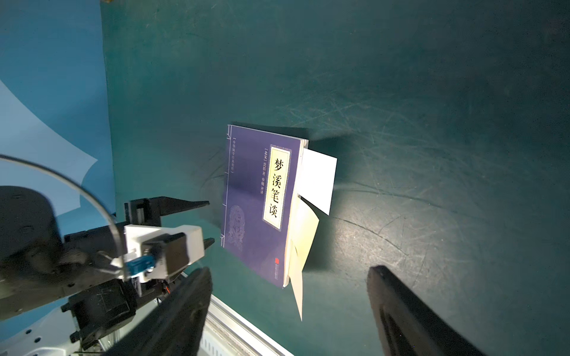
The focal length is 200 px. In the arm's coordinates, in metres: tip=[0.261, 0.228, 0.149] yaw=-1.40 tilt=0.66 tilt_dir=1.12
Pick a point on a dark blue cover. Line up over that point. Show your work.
Dark blue cover: pixel (252, 239)
Going straight down, the gripper lands at: (354, 211)
Offset right in the picture ≈ -0.135 m
Offset up in the picture ≈ -0.057 m
Picture right, in the arm's axes = (cos(yaw), sin(yaw)) = (cos(-1.40), sin(-1.40)) = (0.170, -0.985)
Picture up, in the arm's axes = (-sin(yaw), cos(yaw)) = (0.985, 0.170)
Move = offset right * picture right + offset up * picture up = -0.135 * (0.170, -0.985) + (-0.057) * (0.985, 0.170) = (-0.079, 0.123) m
Goal = tip + move = (0.261, 0.228) + (-0.079, 0.123) = (0.182, 0.351) m
Length of the move = sqrt((-0.079)^2 + 0.123^2) = 0.146 m
Lined up before moving (within 0.02 m)? 0.146 >= 0.02, so no
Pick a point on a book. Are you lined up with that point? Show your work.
Book: pixel (270, 223)
Going straight down, the gripper lands at: (354, 211)
Offset right in the picture ≈ -0.102 m
Offset up in the picture ≈ -0.028 m
Picture right, in the arm's axes = (cos(yaw), sin(yaw)) = (cos(-1.40), sin(-1.40)) = (0.170, -0.985)
Picture up, in the arm's axes = (-sin(yaw), cos(yaw)) = (0.985, 0.170)
Move = offset right * picture right + offset up * picture up = -0.102 * (0.170, -0.985) + (-0.028) * (0.985, 0.170) = (-0.045, 0.096) m
Goal = tip + move = (0.261, 0.228) + (-0.045, 0.096) = (0.216, 0.324) m
Length of the move = sqrt((-0.045)^2 + 0.096^2) = 0.106 m
Lined up (within 0.02 m)? 0.106 >= 0.02, so no
